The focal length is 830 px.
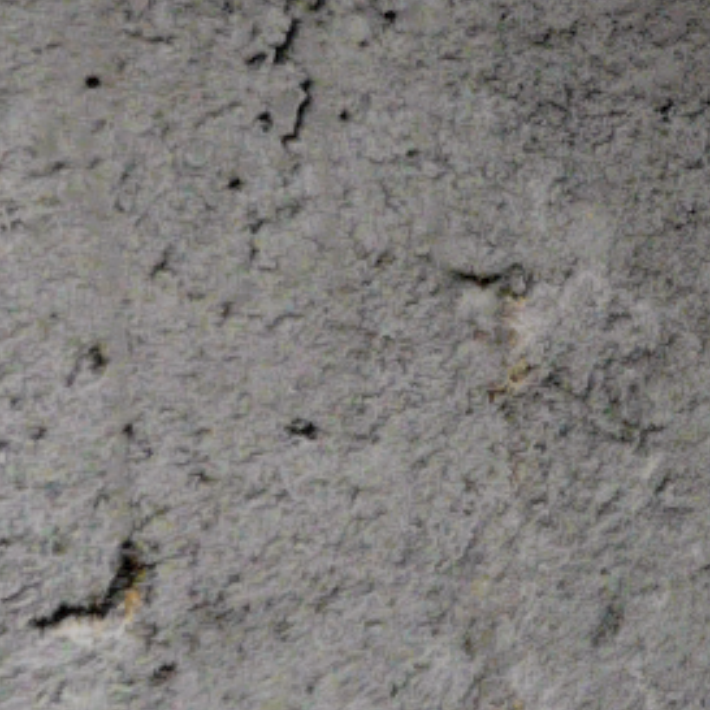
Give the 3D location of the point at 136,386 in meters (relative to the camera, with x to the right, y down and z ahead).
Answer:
(-0.40, 0.05, 1.74)

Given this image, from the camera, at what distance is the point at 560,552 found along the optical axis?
190cm

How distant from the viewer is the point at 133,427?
1730 millimetres

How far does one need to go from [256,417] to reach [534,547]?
2.26 feet

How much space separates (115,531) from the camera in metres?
1.71

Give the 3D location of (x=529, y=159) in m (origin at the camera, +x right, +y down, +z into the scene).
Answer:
(0.43, -0.48, 1.96)

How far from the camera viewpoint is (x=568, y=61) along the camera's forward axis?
2014 mm

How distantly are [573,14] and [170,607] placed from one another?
5.41 feet

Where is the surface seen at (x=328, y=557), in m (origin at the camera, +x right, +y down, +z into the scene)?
(-0.04, 0.41, 1.79)

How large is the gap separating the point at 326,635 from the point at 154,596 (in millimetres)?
341

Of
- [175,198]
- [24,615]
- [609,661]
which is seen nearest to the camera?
[24,615]

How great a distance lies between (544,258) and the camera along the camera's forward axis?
1953 millimetres

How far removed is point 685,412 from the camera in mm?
2006

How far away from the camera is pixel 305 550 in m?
1.78

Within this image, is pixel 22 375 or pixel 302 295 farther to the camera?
pixel 302 295

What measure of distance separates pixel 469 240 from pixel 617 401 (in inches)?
21.2

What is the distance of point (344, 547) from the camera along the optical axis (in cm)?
180

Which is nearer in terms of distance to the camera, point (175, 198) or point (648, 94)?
point (175, 198)

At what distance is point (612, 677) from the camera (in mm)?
1903

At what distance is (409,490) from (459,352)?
0.32 meters

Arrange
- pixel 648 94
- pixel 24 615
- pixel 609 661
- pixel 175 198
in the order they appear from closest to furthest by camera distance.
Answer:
pixel 24 615 → pixel 175 198 → pixel 609 661 → pixel 648 94

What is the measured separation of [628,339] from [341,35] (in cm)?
99

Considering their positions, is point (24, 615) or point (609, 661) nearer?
point (24, 615)
